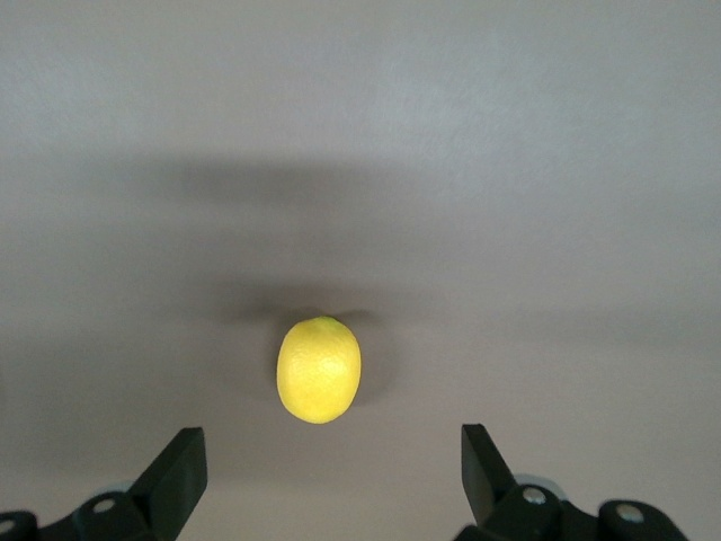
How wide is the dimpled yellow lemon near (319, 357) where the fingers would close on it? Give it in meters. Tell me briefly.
To grasp the dimpled yellow lemon near (319, 357), the gripper must open about 0.055 m.
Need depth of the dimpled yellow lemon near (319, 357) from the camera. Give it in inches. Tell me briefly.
The dimpled yellow lemon near (319, 357) appears at a camera distance of 11.0 in.
